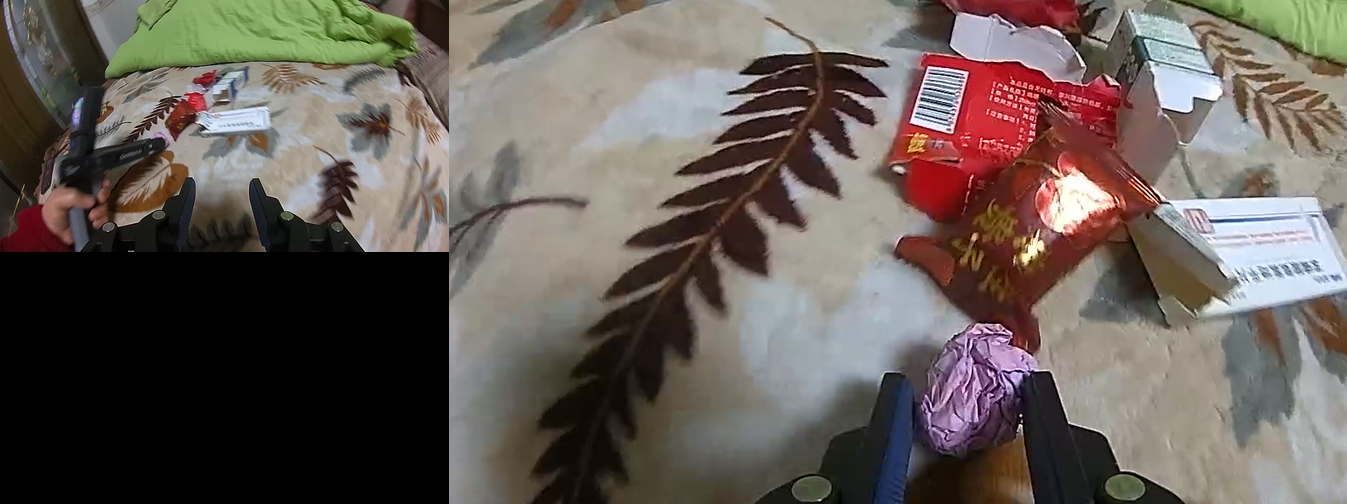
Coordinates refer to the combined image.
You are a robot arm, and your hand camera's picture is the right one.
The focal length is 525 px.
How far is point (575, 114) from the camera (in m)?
0.15
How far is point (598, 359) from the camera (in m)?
0.12
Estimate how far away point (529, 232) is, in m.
0.12
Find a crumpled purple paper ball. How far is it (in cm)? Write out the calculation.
Pixel: (973, 387)
Endpoints: (955, 458), (996, 325)
Span in pixels = sqrt((996 - 955)**2 + (458 - 325)**2) = 139 px
Actual span ~ 3.4 cm
Distance = focal length * actual span / span in pixels = 525 * 3.4 / 139 = 12.8 cm
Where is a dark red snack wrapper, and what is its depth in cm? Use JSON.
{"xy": [1023, 232], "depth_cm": 14.1}
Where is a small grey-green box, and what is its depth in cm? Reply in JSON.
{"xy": [1160, 71], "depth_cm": 19.6}
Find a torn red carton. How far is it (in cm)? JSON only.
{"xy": [964, 121], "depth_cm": 20.1}
